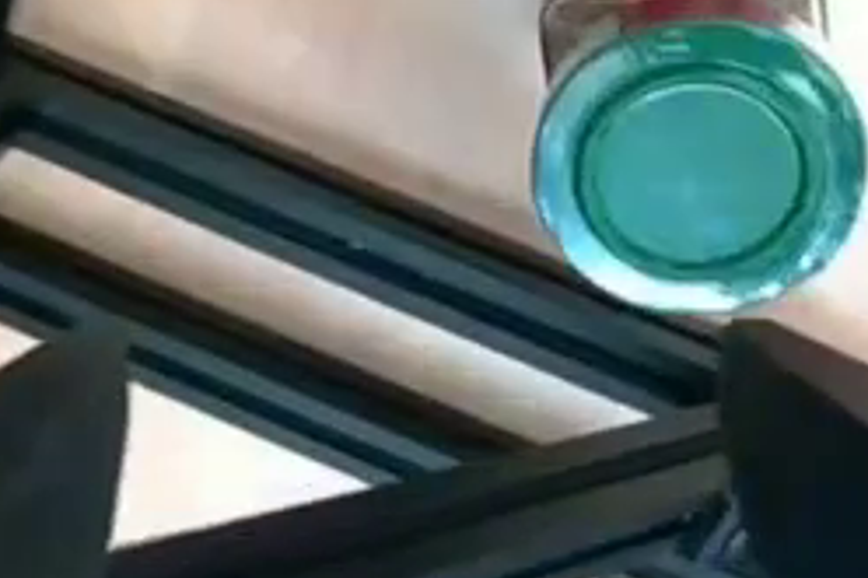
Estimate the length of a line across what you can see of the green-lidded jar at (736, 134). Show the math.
Actual span ~ 4.1 cm
Opposite edges: (537, 134), (862, 134)
Span in the image = 862 - 537 = 325 px
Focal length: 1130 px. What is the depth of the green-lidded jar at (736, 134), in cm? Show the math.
Depth = focal length * actual span / span in the image = 1130 * 4.1 / 325 = 14.3 cm
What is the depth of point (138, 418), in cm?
32.7
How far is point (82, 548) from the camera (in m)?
0.089
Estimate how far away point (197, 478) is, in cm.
33.1
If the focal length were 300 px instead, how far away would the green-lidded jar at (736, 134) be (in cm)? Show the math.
Depth = focal length * actual span / span in the image = 300 * 4.1 / 325 = 3.8 cm
